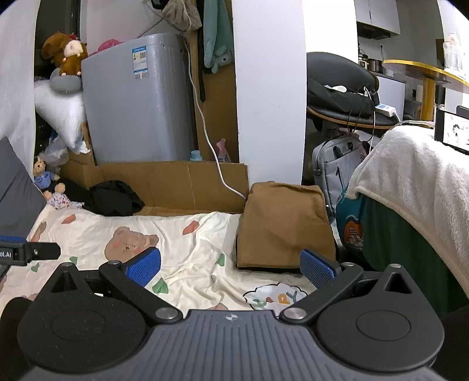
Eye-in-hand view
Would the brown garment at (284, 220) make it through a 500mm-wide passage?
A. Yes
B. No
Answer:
A
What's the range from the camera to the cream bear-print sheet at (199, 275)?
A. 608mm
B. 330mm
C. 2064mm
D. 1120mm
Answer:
A
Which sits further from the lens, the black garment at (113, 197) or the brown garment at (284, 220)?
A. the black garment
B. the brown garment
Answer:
A
